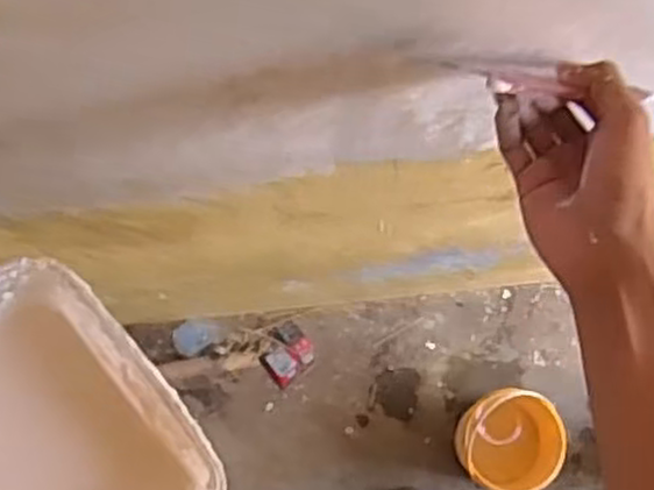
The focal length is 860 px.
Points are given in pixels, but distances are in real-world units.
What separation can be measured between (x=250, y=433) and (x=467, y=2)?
1.12 meters

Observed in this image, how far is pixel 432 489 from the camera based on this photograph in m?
1.44

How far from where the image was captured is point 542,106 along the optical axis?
51.0 cm

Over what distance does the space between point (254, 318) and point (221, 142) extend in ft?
2.68

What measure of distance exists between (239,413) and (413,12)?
3.580ft

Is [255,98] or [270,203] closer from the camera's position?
[255,98]

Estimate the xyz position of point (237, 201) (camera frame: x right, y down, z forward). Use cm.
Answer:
(-8.0, -4.0, 81.5)

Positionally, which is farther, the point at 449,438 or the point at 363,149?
the point at 449,438

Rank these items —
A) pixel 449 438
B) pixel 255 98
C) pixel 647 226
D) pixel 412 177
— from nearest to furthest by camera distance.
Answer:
pixel 647 226, pixel 255 98, pixel 412 177, pixel 449 438

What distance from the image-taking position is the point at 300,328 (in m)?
1.47

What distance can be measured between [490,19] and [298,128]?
0.646ft

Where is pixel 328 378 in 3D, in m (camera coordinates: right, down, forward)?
(0.005, 0.228, 1.479)

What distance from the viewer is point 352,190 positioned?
80.9 centimetres

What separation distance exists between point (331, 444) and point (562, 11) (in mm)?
1111

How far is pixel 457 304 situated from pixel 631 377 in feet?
3.50

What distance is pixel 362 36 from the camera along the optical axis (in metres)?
0.50

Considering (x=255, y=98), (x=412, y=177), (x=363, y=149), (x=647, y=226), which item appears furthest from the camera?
(x=412, y=177)

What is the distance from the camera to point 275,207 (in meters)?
0.86

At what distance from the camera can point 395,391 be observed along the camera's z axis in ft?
4.80

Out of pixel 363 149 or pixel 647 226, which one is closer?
pixel 647 226

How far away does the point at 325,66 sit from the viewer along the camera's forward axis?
0.54 m

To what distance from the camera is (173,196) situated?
0.76 metres

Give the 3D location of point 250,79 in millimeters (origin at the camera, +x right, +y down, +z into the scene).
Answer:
(-46, -103, 548)
